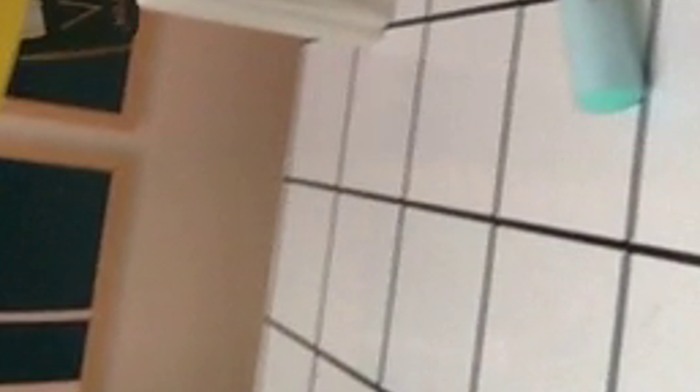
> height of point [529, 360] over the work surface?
Its height is 0.000 m.
